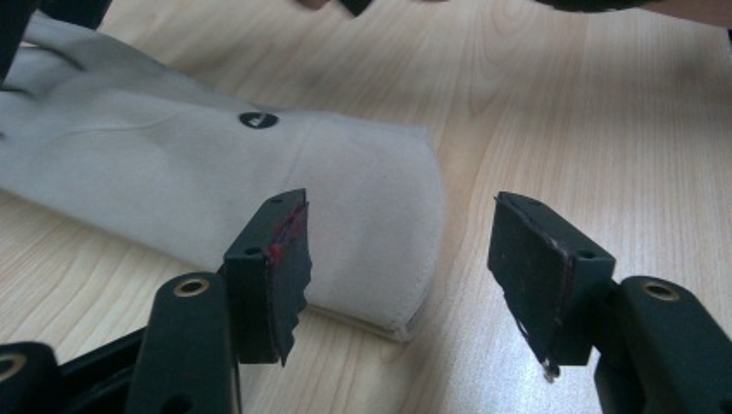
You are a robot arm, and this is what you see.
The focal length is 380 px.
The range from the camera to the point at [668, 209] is 159 mm.
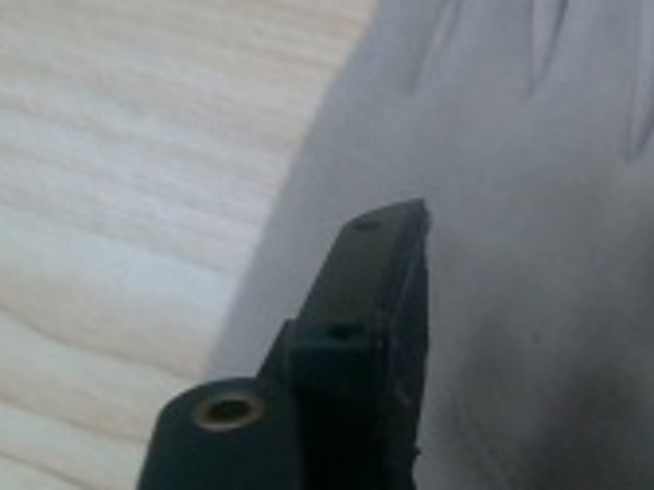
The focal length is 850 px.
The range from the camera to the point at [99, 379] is 145 mm.
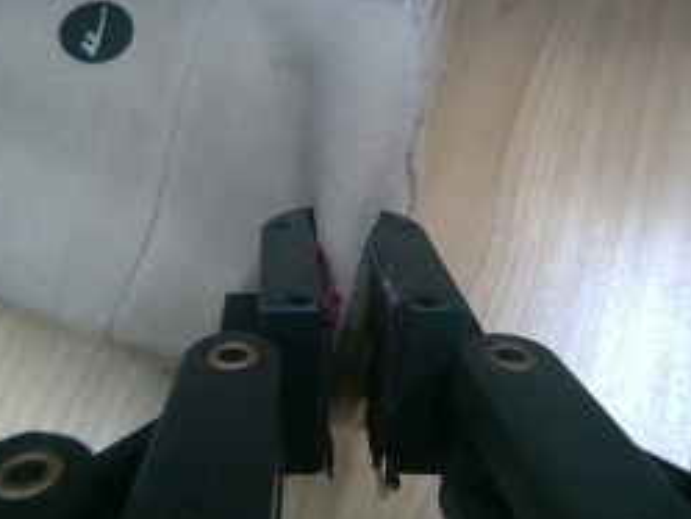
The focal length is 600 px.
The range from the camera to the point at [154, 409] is 120 mm.
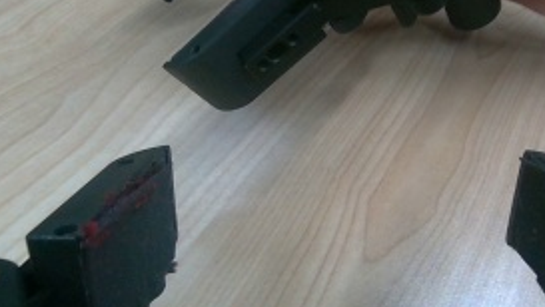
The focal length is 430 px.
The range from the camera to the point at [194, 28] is 209 mm.
